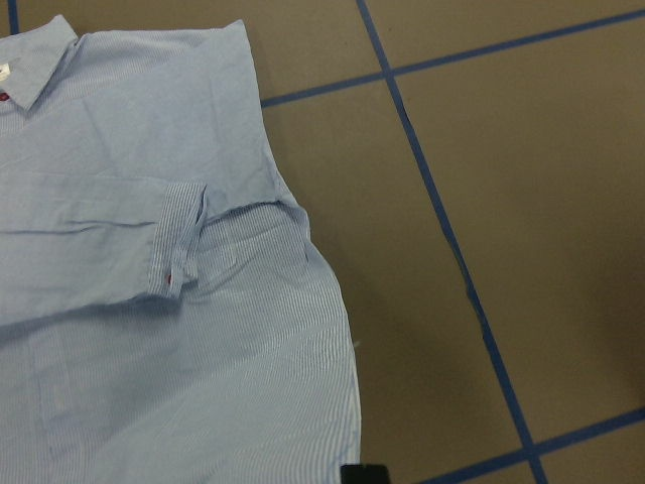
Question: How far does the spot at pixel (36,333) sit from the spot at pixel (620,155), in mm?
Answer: 611 mm.

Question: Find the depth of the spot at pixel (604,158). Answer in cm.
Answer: 50.0 cm.

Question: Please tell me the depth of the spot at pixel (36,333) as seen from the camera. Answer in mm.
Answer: 419 mm.

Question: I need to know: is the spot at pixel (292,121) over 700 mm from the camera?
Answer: Nope.

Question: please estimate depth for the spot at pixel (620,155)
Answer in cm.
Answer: 50.2 cm.

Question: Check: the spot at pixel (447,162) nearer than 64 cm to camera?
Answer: Yep.

